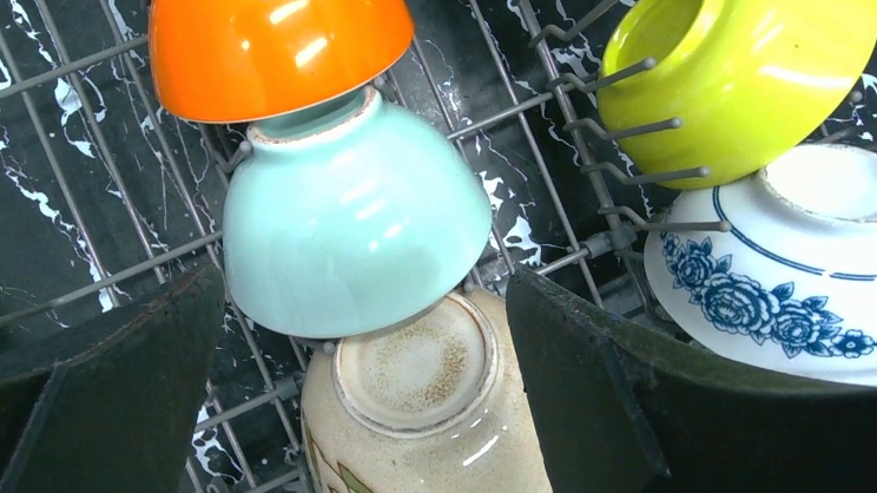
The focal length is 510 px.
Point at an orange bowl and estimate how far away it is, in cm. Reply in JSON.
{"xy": [282, 20], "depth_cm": 17.9}
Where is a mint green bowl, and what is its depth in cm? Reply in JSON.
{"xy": [357, 209], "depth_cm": 18.0}
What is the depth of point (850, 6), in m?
0.182
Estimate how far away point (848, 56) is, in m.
0.180
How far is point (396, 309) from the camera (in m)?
0.182
